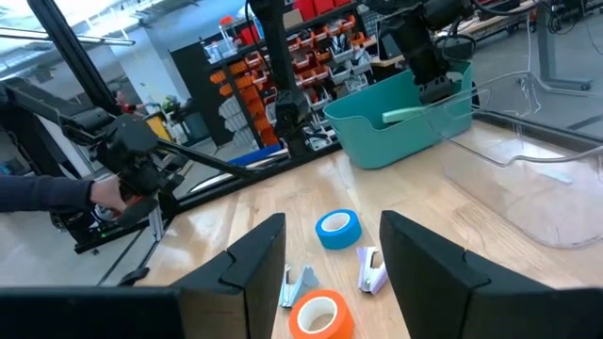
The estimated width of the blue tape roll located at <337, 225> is 59 mm.
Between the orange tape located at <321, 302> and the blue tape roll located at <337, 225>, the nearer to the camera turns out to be the orange tape.
